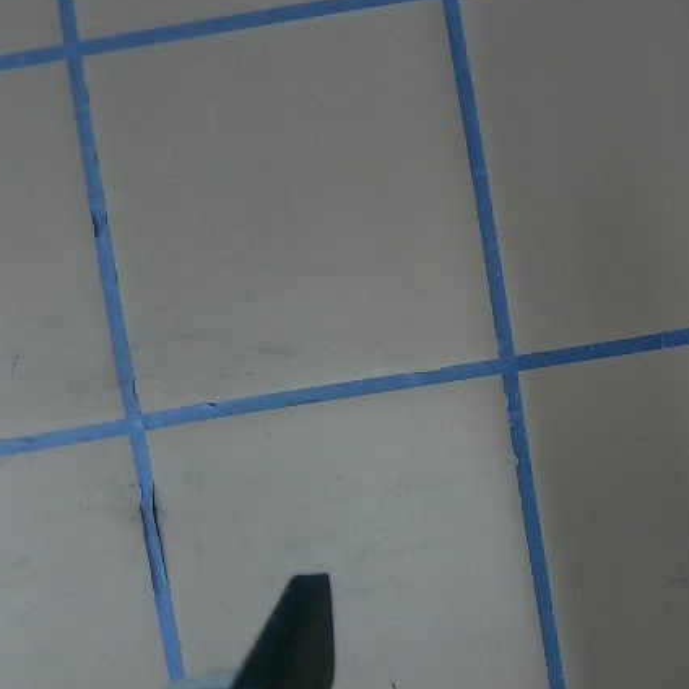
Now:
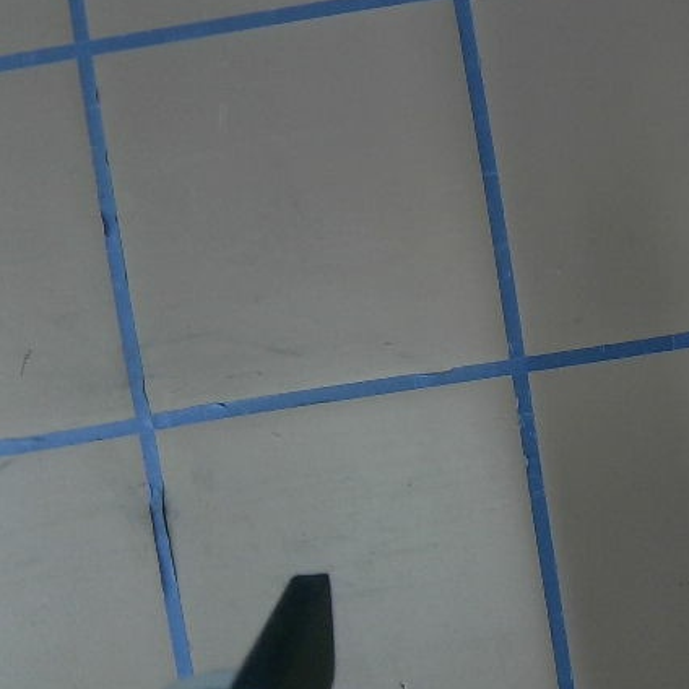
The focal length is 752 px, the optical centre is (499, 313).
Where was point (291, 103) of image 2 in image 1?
[281, 103]
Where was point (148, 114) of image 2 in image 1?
[138, 115]
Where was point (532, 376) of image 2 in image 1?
[522, 374]
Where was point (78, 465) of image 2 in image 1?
[69, 466]
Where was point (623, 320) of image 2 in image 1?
[612, 319]
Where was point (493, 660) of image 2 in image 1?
[484, 659]
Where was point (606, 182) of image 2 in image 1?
[595, 182]
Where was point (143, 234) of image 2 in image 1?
[133, 235]
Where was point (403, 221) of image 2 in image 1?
[393, 221]
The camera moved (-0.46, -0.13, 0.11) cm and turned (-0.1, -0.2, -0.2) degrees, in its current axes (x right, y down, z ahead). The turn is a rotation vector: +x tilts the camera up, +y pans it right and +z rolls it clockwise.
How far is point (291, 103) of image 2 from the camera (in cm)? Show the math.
Match in image 1: (281, 103)
Lens distortion: small
With the camera's turn undone = (281, 103) rotated by (0.1, 0.2, 0.2) degrees = (284, 101)
Disparity in x = 284 - 291 = -7 px, too small to triangulate
Depth by eye: about 46.9 cm
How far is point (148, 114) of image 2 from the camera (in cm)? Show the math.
Match in image 1: (138, 115)
Lens distortion: small
With the camera's turn undone = (138, 115) rotated by (0.1, 0.2, 0.2) degrees = (142, 113)
Disparity in x = 142 - 148 = -6 px, too small to triangulate
Depth by eye: about 47.1 cm
